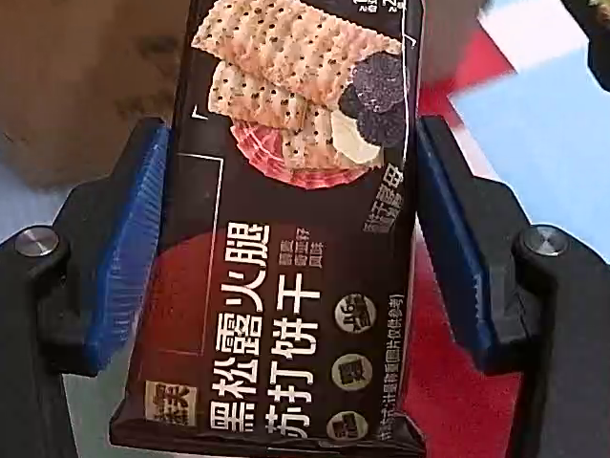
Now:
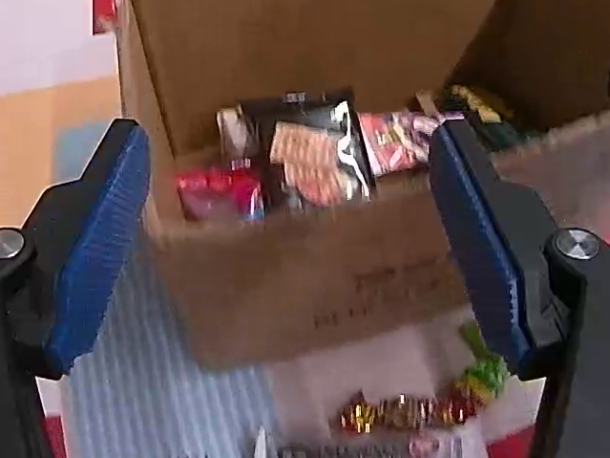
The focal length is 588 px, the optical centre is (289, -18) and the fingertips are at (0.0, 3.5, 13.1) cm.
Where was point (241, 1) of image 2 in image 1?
out of view
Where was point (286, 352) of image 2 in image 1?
[94, 156]
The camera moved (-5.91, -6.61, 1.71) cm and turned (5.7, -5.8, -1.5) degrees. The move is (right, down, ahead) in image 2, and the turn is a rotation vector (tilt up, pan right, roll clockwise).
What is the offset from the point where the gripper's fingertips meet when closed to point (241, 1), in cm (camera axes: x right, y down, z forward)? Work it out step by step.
Match in image 1: out of view, so can't triangulate
Depth by eye ≈ 29.0 cm
Right of the camera = (x - centre x) · depth / focal length = (241 - 289) · 29.0 / 588 = -2.4 cm
Down from the camera = (y - centre y) · depth / focal length = (1 - (-18)) · 29.0 / 588 = 0.9 cm
From the fingertips = (right, down, depth) - fingertips = (-2.4, 0.9, 29.0) - (0.0, 3.5, 13.1) = (-2.4, -2.6, 15.9) cm
Would the fingertips close on that exact spot? no
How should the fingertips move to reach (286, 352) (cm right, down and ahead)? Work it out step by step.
Match in image 1: (94, 156)
Lens distortion: too large to triangulate
Depth by eye ≈ 23.9 cm
Right of the camera ≈ -0.1 cm
Down from the camera ≈ 17.5 cm
From the fingertips = (right, down, depth) - fingertips = (-0.1, 17.5, 23.9) - (0.0, 3.5, 13.1) = (-0.1, 14.0, 10.8) cm
Would the fingertips close on that exact spot? no
